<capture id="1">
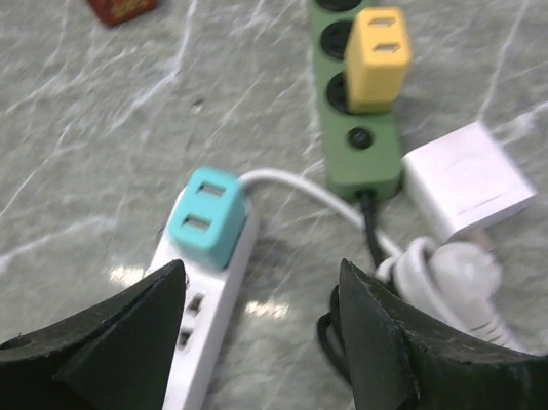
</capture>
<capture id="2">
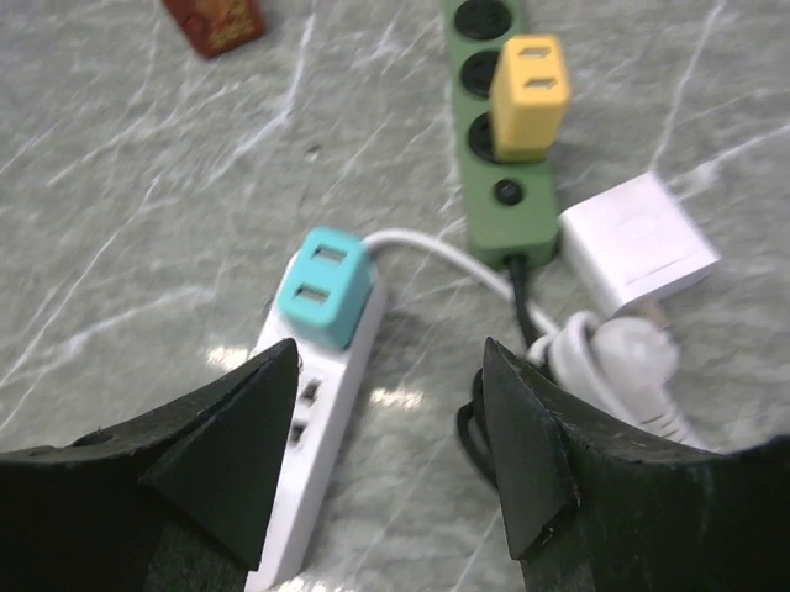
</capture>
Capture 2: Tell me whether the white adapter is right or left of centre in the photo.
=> Right
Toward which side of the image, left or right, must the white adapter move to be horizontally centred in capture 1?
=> Left
